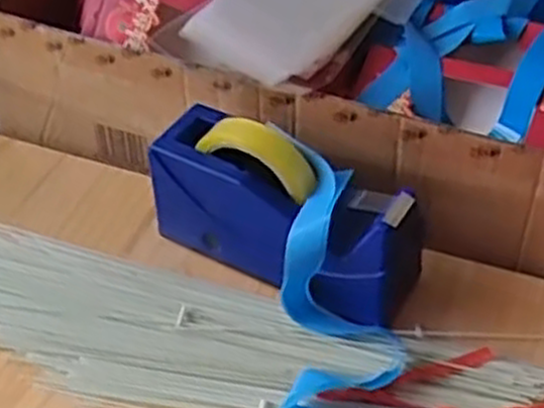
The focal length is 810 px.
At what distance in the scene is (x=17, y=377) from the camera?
57.5 cm

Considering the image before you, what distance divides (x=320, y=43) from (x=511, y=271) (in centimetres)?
23.8

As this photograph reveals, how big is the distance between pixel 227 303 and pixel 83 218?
0.545 feet

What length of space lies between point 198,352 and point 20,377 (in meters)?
0.124

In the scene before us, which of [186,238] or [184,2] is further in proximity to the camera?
[184,2]

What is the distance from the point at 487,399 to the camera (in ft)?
1.759

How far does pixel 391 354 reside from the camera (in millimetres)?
562

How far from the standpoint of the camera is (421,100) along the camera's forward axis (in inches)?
25.99

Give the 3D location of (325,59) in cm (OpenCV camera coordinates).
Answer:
(4.4, -11.9, 66.1)

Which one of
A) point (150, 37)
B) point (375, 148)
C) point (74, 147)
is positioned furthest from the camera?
point (74, 147)

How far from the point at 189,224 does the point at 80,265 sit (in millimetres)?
94

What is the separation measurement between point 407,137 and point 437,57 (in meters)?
0.100

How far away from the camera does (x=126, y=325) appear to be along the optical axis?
600 mm

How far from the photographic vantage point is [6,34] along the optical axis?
2.446ft

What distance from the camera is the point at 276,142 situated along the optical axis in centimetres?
56.4

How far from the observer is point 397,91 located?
67.6 cm

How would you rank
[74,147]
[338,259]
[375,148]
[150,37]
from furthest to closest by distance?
[74,147]
[150,37]
[375,148]
[338,259]

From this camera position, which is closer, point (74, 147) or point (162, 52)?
point (162, 52)

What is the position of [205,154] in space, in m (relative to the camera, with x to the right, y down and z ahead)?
(-0.048, -0.036, 0.587)

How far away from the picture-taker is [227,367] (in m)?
0.570

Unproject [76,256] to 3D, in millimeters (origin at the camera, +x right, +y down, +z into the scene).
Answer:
(-155, 41, 650)

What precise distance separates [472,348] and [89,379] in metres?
0.269
